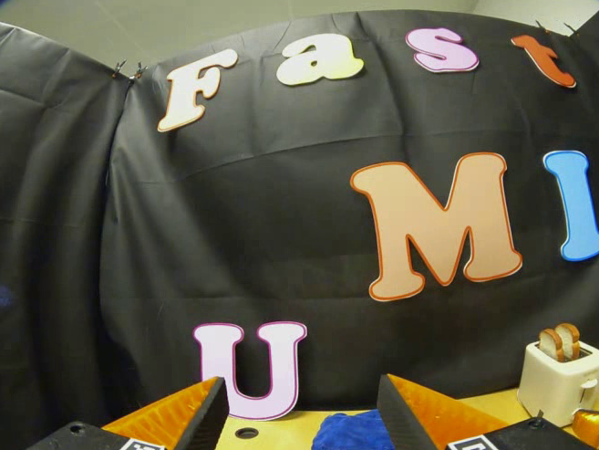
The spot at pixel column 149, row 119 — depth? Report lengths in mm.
886 millimetres
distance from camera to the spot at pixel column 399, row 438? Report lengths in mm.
87 millimetres
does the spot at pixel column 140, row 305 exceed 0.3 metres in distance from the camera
Yes
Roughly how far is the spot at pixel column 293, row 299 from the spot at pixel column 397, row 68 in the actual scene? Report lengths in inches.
29.0 inches
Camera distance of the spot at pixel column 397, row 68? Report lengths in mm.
664 millimetres
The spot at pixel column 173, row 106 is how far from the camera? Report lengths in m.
0.873 metres
